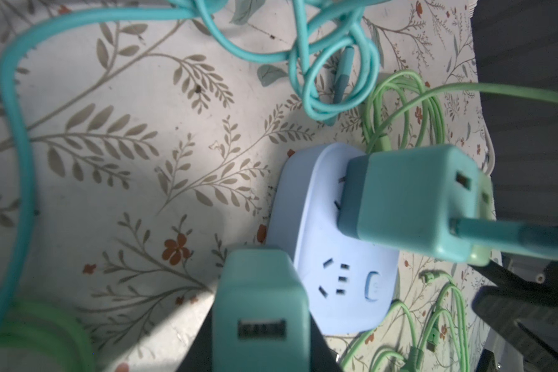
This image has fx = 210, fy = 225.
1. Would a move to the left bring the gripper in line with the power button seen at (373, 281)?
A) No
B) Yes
A
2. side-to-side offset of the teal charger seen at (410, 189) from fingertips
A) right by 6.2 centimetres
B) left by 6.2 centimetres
A
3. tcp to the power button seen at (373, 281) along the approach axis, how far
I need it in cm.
2.7 centimetres
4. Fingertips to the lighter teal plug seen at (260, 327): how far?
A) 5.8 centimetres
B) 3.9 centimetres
B
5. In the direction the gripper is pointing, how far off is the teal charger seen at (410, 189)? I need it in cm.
1.2 centimetres
